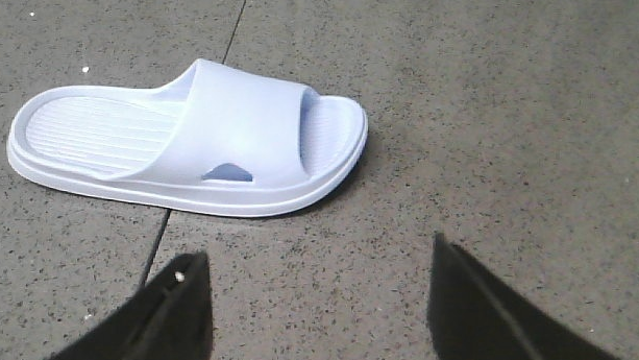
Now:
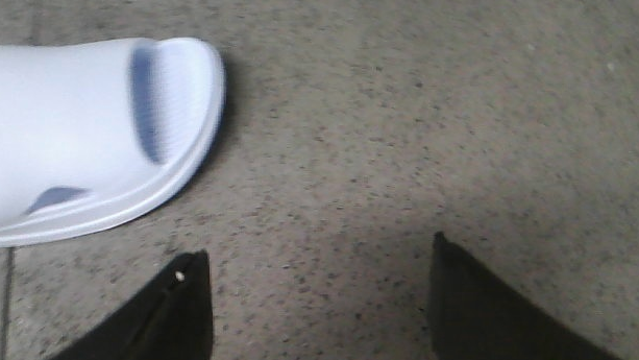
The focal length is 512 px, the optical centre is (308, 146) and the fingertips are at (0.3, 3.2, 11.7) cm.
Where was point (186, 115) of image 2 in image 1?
[333, 148]
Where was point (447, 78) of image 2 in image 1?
[552, 185]
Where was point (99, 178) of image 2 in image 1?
[264, 168]
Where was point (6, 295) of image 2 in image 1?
[156, 244]
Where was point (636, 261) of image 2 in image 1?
out of view
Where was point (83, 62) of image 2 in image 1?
[271, 88]
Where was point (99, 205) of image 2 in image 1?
[255, 191]
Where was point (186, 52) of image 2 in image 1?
[339, 107]
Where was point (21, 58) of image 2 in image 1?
[230, 73]
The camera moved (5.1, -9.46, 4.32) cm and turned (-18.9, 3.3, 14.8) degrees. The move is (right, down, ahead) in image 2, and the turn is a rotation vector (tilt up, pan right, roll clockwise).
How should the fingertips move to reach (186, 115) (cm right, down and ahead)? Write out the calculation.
Same point in image 1: (333, 148)
Lens distortion: small
Without the rotation = (333, 148) rotated by (18.9, -3.3, -14.8) degrees = (281, -28)
Shift in y = -28 − 115 = -143 px
Pixels from centre = -28 − 146 = -174 px
Depth = (focal length × move down − pixels from centre × move ahead) / shift = (512 × (-9.46) − (-174) × 4.32) / (-143) = (-4843.52 − (-751.68)) / (-143) = -4091.84 / (-143) = 28.6 cm
Right of the camera = (x − centre x) × depth / focal length = (186 − 308) × 28.6 / 512 = -6.8 cm
Down from the camera = (y − centre y) × depth / focal length = (115 − 146) × 28.6 / 512 = -1.7 cm
From the fingertips = (right, down, depth) − fingertips = (-6.8, -1.7, 28.6) − (0.3, 3.2, 11.7) = (-7.1, -4.9, 16.9) cm
Between the fingers? no
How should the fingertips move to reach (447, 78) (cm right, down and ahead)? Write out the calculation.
Same point in image 1: (552, 185)
Lens distortion: small
Without the rotation = (552, 185) rotated by (18.9, -3.3, -14.8) degrees = (508, -47)
Shift in y = -47 − 78 = -125 px
Pixels from centre = -47 − 146 = -193 px
Depth = (focal length × move down − pixels from centre × move ahead) / shift = (512 × (-9.46) − (-193) × 4.32) / (-125) = (-4843.52 − (-833.76)) / (-125) = -4009.76 / (-125) = 32.1 cm
Right of the camera = (x − centre x) × depth / focal length = (447 − 308) × 32.1 / 512 = 8.7 cm
Down from the camera = (y − centre y) × depth / focal length = (78 − 146) × 32.1 / 512 = -4.3 cm
From the fingertips = (right, down, depth) − fingertips = (8.7, -4.3, 32.1) − (0.3, 3.2, 11.7) = (8.4, -7.5, 20.4) cm
Between the fingers? no
